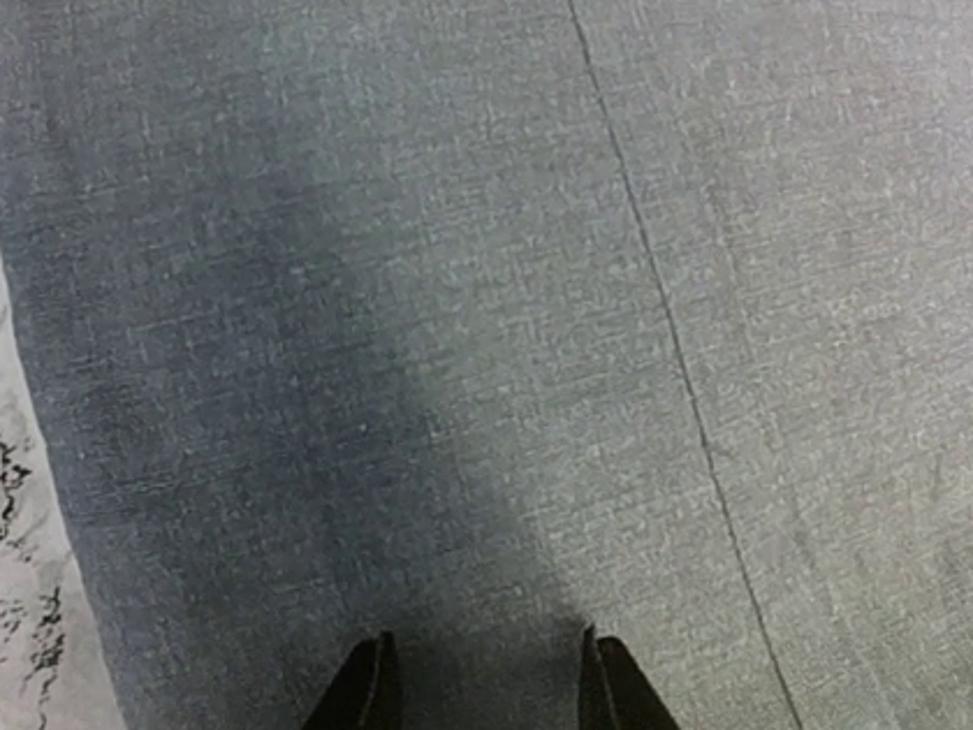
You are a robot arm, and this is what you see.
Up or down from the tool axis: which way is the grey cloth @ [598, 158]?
up
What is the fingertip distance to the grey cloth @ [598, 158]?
7.1 centimetres
